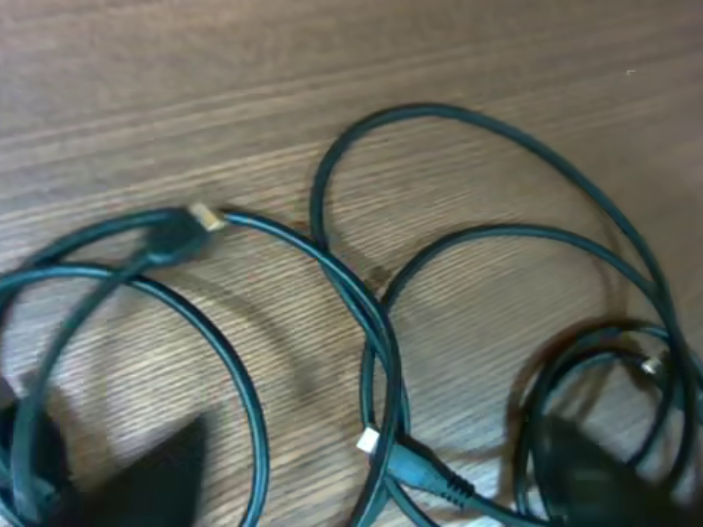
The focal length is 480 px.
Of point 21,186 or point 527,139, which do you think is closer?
point 21,186

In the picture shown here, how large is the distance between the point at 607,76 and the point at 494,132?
0.08 m

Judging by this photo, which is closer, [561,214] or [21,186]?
[21,186]

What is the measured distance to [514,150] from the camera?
8.94 inches

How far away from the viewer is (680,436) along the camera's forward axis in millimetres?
226

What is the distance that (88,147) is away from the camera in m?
0.19

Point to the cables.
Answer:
(191, 230)

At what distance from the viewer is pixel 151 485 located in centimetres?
6.7

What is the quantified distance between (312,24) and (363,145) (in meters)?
0.06

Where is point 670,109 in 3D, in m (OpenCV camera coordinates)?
(0.179, -0.087, 0.252)

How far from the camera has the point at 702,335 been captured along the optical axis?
237 millimetres

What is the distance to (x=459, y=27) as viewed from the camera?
0.23 m

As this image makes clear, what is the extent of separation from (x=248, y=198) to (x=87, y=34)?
89mm

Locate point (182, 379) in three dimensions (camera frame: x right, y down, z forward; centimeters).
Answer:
(-6.3, 4.4, 18.3)

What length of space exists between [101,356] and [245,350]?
51 mm

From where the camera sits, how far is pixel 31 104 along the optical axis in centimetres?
18.5

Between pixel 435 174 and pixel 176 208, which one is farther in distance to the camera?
pixel 435 174

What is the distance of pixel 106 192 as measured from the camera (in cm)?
18.7
